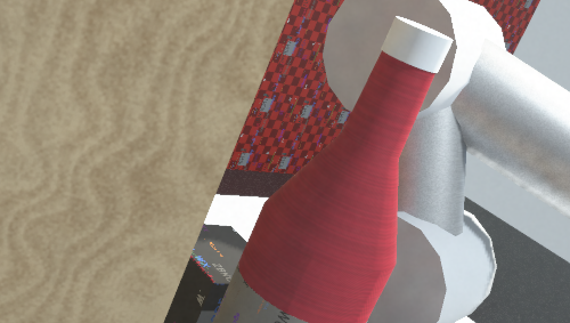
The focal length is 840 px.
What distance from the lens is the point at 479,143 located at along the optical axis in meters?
0.63

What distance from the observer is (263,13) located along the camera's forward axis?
353 mm

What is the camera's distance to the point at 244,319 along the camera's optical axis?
1.415 ft

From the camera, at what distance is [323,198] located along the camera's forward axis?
0.42 m

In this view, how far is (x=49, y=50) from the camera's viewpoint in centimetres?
33.5

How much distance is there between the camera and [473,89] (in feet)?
2.02

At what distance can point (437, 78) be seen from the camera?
0.59m

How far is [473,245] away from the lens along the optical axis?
0.65 metres

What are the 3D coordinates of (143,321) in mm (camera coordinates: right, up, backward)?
(-68, -77, -396)

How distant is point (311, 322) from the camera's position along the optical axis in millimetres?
420
